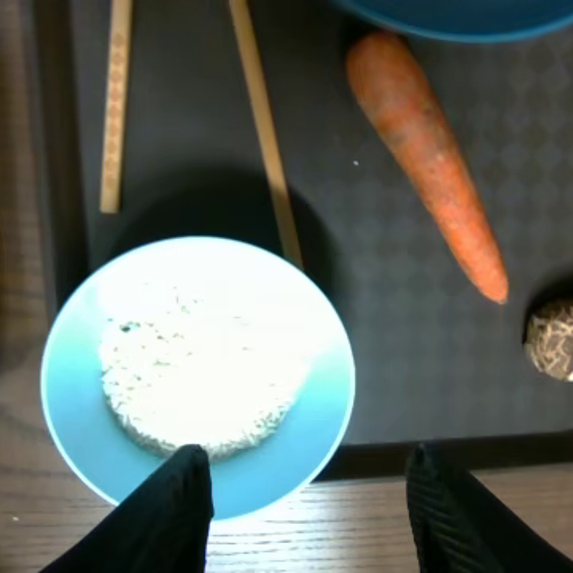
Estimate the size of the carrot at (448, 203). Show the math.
Physical size ≈ 13.3 cm
Edge pixels: (365, 36), (498, 302)
Size in pixels = √((498 − 365)² + (302 − 36)²) = 297 px
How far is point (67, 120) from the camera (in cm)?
21.6
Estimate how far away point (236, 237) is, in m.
0.236
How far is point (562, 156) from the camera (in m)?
0.249
